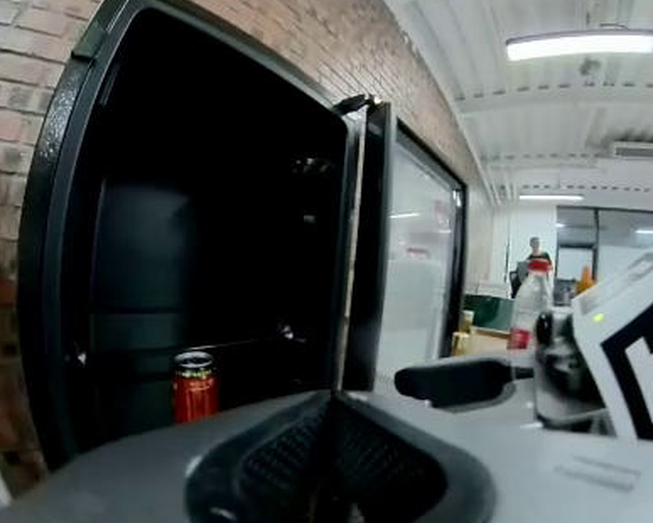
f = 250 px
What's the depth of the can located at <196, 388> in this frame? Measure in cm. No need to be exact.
Depth: 29 cm.
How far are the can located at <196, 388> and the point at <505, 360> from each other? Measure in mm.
About 336 mm apart.
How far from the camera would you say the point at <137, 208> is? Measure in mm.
415 mm, roughly.
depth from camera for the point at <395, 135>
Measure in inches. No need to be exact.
Around 15 in.
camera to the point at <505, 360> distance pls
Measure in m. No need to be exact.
It's 0.15 m away.
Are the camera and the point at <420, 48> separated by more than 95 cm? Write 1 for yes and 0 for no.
1
